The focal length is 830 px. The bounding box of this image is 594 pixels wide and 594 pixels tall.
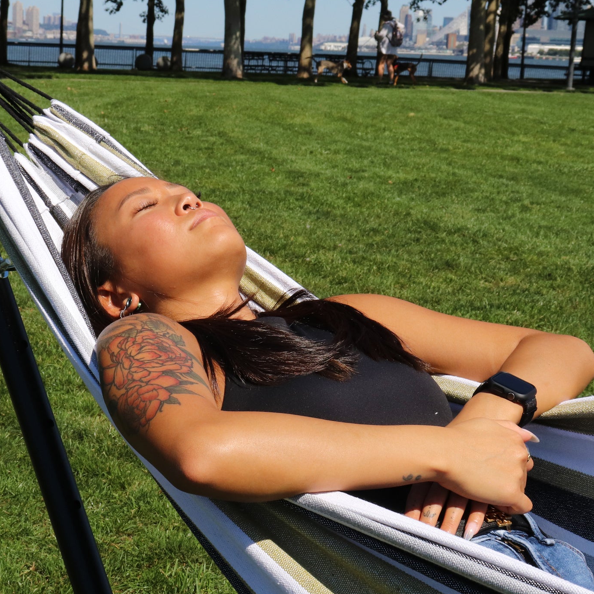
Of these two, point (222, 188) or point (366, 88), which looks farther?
point (366, 88)

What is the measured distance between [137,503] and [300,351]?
1656mm

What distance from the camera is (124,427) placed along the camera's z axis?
1.57 m

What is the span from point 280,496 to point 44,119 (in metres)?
1.84

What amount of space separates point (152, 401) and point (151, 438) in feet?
0.22

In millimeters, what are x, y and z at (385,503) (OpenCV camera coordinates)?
(185, 429, 1725)

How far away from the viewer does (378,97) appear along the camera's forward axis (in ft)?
50.4

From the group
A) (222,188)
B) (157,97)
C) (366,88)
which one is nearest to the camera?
(222,188)

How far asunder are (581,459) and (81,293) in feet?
4.26

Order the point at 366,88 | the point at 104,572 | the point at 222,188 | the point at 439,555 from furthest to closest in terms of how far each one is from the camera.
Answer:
the point at 366,88, the point at 222,188, the point at 104,572, the point at 439,555

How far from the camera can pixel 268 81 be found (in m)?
19.3

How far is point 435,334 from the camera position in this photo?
2157mm

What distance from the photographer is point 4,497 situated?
3257mm

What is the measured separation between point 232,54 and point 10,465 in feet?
58.3

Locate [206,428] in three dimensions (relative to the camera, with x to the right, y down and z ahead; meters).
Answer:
(-0.16, 0.23, 1.44)

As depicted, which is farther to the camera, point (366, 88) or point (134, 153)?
point (366, 88)

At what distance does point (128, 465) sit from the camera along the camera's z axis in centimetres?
347

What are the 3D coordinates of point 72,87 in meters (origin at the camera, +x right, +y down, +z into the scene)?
(-3.81, -3.56, 14.33)

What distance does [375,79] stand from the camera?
2243 cm

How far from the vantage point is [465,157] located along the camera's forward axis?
415 inches

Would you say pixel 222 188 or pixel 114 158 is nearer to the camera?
pixel 114 158

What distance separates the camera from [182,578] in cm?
281

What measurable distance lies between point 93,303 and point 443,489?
0.98 m
